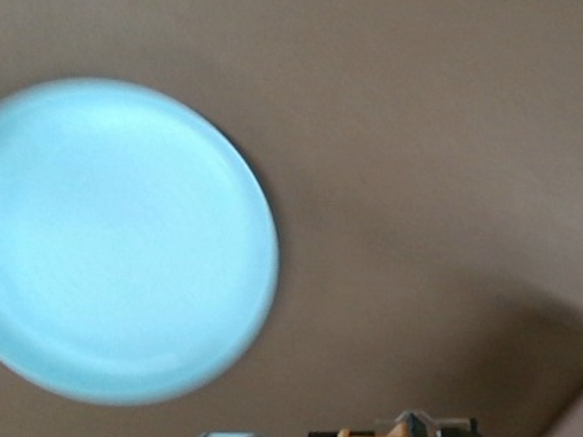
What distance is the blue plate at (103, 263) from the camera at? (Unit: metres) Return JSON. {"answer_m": 0.386}
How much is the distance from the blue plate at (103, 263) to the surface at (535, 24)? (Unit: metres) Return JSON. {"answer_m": 0.298}
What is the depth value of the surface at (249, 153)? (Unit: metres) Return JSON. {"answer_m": 0.382}
